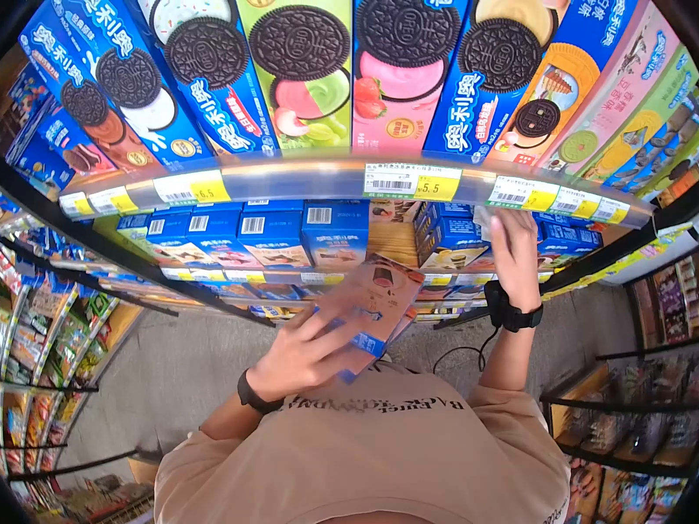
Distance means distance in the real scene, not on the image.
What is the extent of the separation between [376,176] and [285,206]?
0.597ft

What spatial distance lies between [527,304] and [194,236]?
464 mm

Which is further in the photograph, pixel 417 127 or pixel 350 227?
pixel 350 227

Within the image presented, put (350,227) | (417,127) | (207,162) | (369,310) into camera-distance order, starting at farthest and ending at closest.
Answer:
(350,227), (369,310), (207,162), (417,127)

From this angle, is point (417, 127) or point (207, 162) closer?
point (417, 127)

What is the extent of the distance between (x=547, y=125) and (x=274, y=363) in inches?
13.54

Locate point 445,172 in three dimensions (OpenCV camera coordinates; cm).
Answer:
(7.6, -7.1, 19.6)

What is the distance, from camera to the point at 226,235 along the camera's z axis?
0.34 metres

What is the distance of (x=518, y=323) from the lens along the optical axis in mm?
296

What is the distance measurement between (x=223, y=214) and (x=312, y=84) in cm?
26.9

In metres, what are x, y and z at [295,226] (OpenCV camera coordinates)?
(-0.069, -0.046, 0.339)

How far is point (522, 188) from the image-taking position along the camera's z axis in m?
0.20

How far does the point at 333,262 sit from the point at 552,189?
34.4 cm

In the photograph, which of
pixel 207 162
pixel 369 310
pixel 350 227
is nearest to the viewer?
pixel 207 162

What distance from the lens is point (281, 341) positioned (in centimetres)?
27.6

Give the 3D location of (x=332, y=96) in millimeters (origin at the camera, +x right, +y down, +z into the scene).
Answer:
(-11, -100, 140)

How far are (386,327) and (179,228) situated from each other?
322 mm

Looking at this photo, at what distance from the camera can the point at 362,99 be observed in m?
0.14

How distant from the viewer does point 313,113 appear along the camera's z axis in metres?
0.15

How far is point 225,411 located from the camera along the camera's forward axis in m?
0.28

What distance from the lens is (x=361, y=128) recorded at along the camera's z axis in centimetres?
17.0

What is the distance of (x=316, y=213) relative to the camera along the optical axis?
1.126ft

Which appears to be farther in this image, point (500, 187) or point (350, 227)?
point (350, 227)
